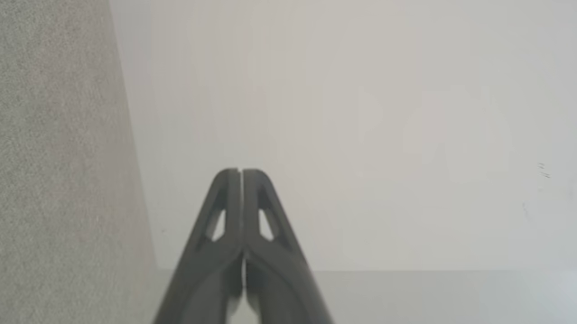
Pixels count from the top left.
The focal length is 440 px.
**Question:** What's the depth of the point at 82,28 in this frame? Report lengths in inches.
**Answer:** ~11.8 in

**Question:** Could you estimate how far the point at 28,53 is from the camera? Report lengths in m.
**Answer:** ~0.229 m

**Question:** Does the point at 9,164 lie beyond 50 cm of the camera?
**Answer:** no

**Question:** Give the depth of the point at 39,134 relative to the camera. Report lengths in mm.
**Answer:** ~242 mm

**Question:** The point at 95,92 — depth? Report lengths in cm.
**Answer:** ~32.6 cm

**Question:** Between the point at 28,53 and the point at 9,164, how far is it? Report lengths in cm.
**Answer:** ~6.4 cm

